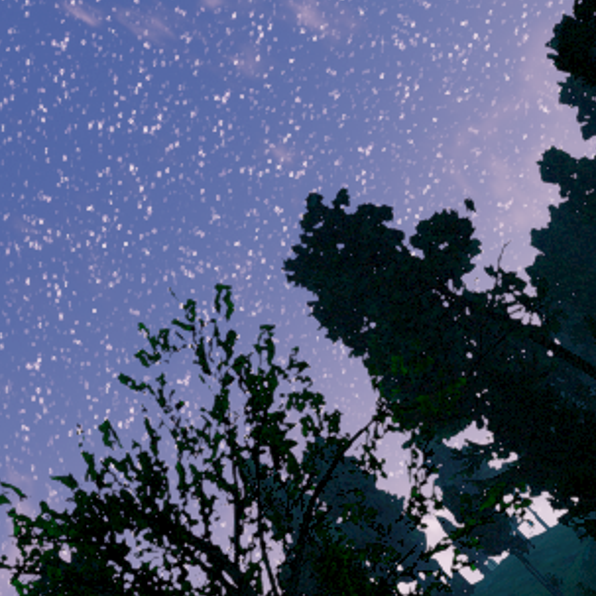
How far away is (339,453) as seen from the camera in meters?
15.7

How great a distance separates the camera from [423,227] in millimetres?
71252

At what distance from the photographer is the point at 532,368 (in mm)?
77474

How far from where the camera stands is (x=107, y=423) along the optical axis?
16945 mm

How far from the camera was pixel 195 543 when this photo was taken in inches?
596
